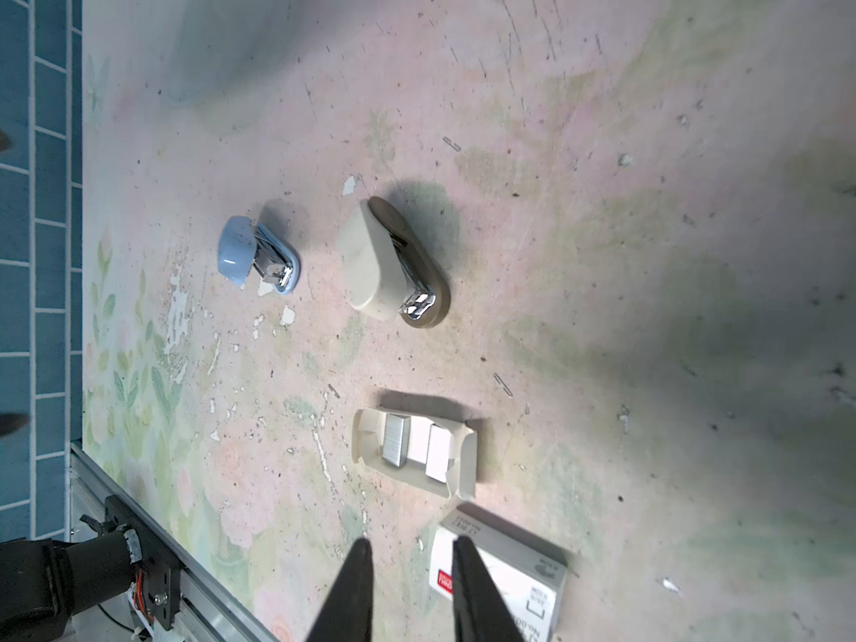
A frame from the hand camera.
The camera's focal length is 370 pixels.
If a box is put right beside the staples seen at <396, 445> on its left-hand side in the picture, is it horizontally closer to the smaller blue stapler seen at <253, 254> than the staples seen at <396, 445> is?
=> yes
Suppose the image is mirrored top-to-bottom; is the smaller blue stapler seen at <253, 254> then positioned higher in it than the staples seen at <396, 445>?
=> no
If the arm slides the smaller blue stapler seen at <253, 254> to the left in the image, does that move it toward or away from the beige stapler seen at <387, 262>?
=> away from
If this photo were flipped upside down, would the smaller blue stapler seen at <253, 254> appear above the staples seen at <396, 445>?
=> no
